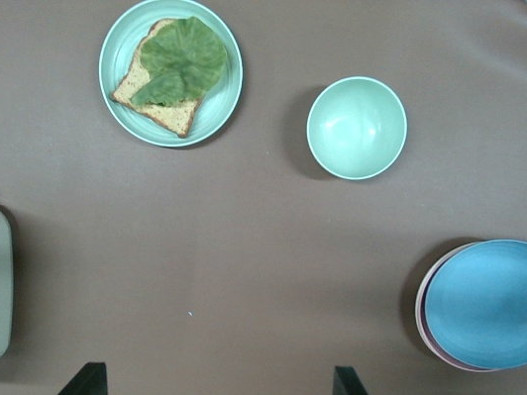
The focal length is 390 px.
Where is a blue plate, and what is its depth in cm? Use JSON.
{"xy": [491, 301], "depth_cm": 58.4}
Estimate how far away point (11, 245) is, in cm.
57.0
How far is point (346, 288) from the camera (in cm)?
59.8
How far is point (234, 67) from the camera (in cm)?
54.1
